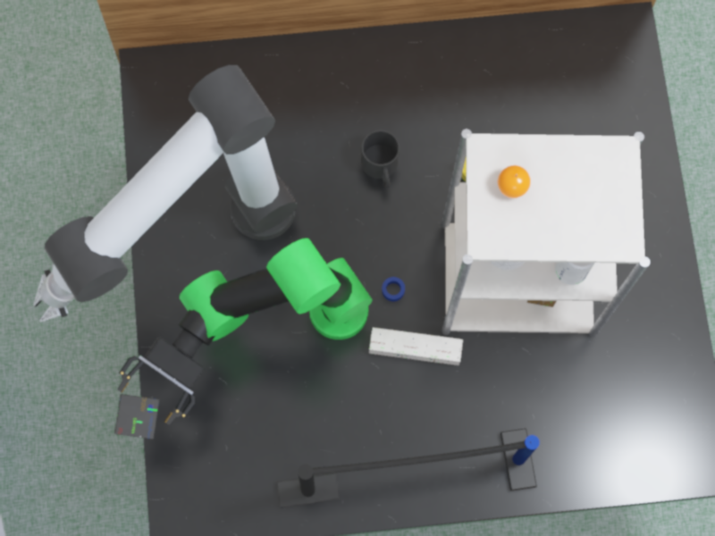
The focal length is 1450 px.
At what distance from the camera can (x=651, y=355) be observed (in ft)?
10.20

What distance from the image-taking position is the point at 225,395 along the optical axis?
307.3 centimetres

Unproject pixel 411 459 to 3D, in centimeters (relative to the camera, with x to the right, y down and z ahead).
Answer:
(10.5, 37.2, 281.8)

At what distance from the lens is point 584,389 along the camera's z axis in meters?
3.09

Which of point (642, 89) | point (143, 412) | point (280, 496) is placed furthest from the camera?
point (642, 89)

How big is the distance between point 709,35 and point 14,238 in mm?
1968

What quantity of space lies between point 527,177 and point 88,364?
1.57 metres

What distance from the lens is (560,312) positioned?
312.2cm

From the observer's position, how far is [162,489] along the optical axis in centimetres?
301.6

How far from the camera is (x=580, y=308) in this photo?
3.12 m

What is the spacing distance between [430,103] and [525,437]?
78.2cm

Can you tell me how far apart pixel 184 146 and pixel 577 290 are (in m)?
0.83

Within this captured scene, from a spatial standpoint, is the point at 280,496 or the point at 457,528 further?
the point at 457,528

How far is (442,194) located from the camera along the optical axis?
320.4 cm

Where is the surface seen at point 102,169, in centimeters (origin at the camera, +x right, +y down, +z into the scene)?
(-68.2, -26.4, 387.9)

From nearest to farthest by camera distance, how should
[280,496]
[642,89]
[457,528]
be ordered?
1. [280,496]
2. [642,89]
3. [457,528]

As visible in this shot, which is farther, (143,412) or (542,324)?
(542,324)

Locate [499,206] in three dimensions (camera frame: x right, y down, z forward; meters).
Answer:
(0.256, -0.111, 2.622)

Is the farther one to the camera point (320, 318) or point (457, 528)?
point (457, 528)

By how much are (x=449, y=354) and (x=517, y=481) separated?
30.0 centimetres

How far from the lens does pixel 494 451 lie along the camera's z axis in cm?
283.7

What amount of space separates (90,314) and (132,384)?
22.0 centimetres

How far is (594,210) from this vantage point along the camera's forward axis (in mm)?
2622
